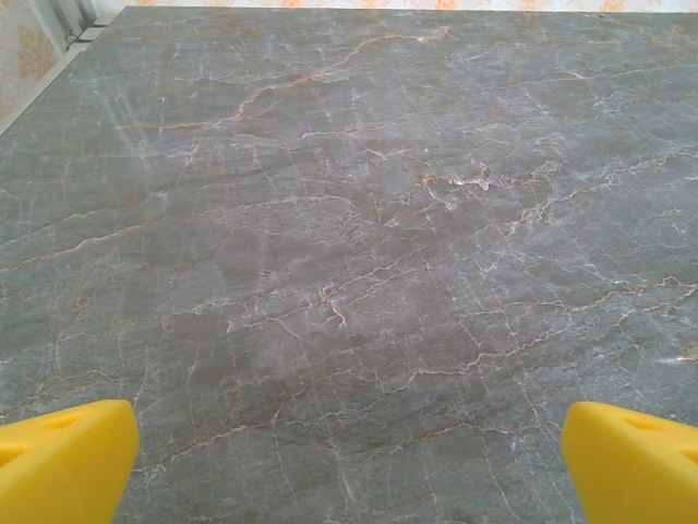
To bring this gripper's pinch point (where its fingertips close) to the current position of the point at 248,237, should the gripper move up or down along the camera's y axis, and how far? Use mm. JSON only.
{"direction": "up", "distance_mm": 47}

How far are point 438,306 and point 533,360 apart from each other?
0.043 metres

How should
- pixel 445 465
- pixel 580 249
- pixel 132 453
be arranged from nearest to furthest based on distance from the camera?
1. pixel 132 453
2. pixel 445 465
3. pixel 580 249

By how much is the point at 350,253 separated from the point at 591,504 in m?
0.140

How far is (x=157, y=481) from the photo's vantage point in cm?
14.8

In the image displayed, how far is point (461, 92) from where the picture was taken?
287mm

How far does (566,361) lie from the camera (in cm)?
17.0

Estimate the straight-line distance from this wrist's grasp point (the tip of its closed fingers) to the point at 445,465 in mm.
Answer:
74

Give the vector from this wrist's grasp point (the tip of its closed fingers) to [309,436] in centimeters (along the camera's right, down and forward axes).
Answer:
(-1.4, 2.8, 6.2)

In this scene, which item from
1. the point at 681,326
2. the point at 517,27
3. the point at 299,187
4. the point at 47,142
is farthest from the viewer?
the point at 517,27

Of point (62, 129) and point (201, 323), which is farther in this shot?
point (62, 129)

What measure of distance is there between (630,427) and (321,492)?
10.2cm

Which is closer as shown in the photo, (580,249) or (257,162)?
(580,249)

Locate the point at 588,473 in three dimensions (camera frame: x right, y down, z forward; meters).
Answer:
(0.049, 0.042, 0.086)

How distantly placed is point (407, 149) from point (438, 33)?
15.0 cm

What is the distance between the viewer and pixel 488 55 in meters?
0.316

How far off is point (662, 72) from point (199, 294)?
33.7cm

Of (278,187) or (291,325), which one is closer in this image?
(291,325)

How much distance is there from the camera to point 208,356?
17.6 centimetres

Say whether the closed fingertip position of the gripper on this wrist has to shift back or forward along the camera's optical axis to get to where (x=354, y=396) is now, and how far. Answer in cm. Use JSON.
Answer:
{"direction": "forward", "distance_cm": 7.1}

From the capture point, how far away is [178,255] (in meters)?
0.209

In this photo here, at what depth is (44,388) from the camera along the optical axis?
170 mm

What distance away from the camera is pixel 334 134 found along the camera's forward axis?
0.263 metres

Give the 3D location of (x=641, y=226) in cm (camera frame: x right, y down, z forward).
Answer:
(14.8, -1.8, 21.1)

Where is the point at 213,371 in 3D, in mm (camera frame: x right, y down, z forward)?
(-52, 44, 172)

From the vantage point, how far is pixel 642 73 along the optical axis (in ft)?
0.966

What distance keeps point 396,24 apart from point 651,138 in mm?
209
